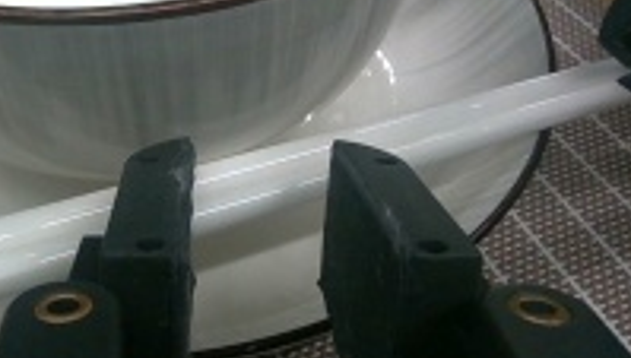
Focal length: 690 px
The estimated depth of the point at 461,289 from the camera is 7.5 cm.
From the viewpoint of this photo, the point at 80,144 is 9.8 cm away.
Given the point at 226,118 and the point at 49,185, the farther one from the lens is the point at 49,185.
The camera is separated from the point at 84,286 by 6.8 cm.
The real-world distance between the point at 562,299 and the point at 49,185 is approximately 11.1 cm.
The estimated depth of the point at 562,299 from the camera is 7.5 cm.
